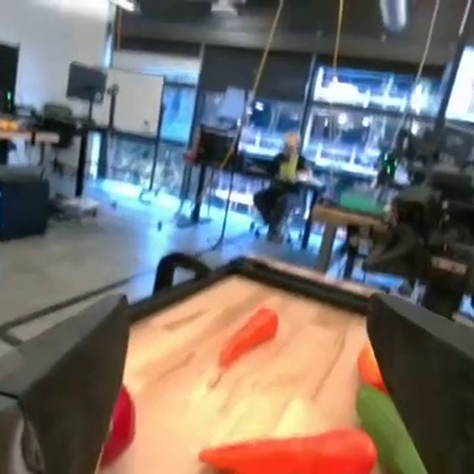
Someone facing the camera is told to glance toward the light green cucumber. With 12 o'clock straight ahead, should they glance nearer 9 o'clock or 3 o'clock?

9 o'clock

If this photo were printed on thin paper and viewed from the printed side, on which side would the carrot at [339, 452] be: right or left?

right

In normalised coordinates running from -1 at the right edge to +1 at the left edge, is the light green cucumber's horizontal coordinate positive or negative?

negative

